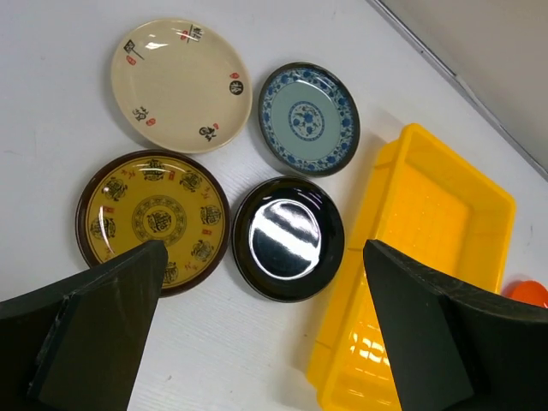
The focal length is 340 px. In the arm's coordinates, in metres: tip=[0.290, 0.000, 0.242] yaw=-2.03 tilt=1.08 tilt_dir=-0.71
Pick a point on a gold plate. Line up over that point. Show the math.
Gold plate: pixel (151, 194)
Where the gripper would land: (180, 252)
Gap right in the image ≈ -0.033 m
Gap up in the image ≈ 0.060 m
Image right, in the arm's axes = (cos(yaw), sin(yaw)) = (cos(-2.03), sin(-2.03)) = (-0.443, -0.896)
Image up, in the arm's axes = (-sin(yaw), cos(yaw)) = (0.896, -0.443)
Move = gap right × image right + gap up × image up = -0.033 × (-0.443, -0.896) + 0.060 × (0.896, -0.443) = (0.068, 0.003) m
Target = tip + move = (0.290, 0.000) + (0.068, 0.003) = (0.358, 0.003) m
Distance to move = √(0.068² + 0.003²) = 0.068 m
Lined up before moving (within 0.02 m)? 0.068 ≥ 0.02, so no
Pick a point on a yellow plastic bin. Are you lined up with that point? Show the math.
Yellow plastic bin: pixel (429, 205)
Where the gripper would land: (180, 252)
Gap right in the image ≈ 0.376 m
Gap up in the image ≈ 0.072 m
Image right, in the arm's axes = (cos(yaw), sin(yaw)) = (cos(-2.03), sin(-2.03)) = (-0.443, -0.896)
Image up, in the arm's axes = (-sin(yaw), cos(yaw)) = (0.896, -0.443)
Move = gap right × image right + gap up × image up = 0.376 × (-0.443, -0.896) + 0.072 × (0.896, -0.443) = (-0.102, -0.369) m
Target = tip + move = (0.290, 0.000) + (-0.102, -0.369) = (0.188, -0.369) m
Distance to move = √((-0.102)² + (-0.369)²) = 0.383 m
Lined up (within 0.02 m)? 0.383 ≥ 0.02, so no
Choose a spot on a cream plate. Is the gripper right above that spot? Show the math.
Cream plate: pixel (181, 85)
Where the gripper would land: (180, 252)
Gap right in the image ≈ -0.006 m
Gap up in the image ≈ 0.188 m
Image right, in the arm's axes = (cos(yaw), sin(yaw)) = (cos(-2.03), sin(-2.03)) = (-0.443, -0.896)
Image up, in the arm's axes = (-sin(yaw), cos(yaw)) = (0.896, -0.443)
Move = gap right × image right + gap up × image up = -0.006 × (-0.443, -0.896) + 0.188 × (0.896, -0.443) = (0.171, -0.078) m
Target = tip + move = (0.290, 0.000) + (0.171, -0.078) = (0.461, -0.078) m
Distance to move = √(0.171² + (-0.078)²) = 0.188 m
Lined up (within 0.02 m)? 0.188 ≥ 0.02, so no
